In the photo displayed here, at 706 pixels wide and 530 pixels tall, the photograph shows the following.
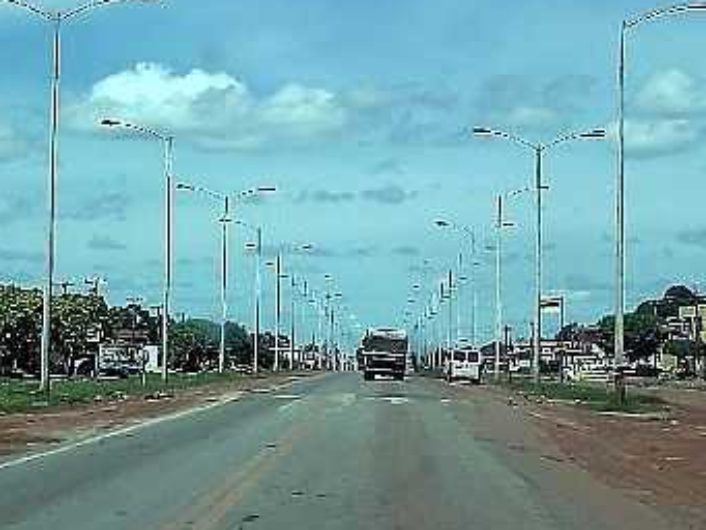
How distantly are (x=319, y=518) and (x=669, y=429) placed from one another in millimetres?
27001

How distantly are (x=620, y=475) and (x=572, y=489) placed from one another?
368 centimetres

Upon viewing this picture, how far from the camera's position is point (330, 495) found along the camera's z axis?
23.6 metres

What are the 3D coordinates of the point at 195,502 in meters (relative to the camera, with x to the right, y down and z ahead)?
(-1.85, 2.78, 22.04)

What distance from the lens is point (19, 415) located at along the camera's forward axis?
50.7 m

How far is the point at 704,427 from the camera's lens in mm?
47200

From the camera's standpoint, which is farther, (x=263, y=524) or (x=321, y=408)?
(x=321, y=408)

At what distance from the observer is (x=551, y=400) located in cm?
6945

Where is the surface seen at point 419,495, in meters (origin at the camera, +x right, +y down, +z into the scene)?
(0.85, 2.93, 23.91)

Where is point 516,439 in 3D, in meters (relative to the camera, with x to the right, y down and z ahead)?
(3.47, 3.70, 39.67)

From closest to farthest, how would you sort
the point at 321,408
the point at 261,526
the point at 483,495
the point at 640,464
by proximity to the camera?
the point at 261,526 → the point at 483,495 → the point at 640,464 → the point at 321,408

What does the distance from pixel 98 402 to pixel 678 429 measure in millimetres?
22705

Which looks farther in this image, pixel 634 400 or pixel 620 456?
pixel 634 400

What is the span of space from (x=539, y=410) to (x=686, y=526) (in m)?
38.8

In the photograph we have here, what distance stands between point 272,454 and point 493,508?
10.2 metres

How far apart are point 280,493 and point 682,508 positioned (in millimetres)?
4994

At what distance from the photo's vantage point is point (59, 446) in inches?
1368

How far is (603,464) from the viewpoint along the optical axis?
104ft

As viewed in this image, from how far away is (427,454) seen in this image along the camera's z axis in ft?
109

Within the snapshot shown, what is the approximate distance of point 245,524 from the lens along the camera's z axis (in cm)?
1943

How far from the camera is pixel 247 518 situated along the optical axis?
20.1m

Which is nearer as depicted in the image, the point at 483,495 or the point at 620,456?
the point at 483,495

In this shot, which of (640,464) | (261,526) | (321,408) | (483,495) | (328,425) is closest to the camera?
(261,526)
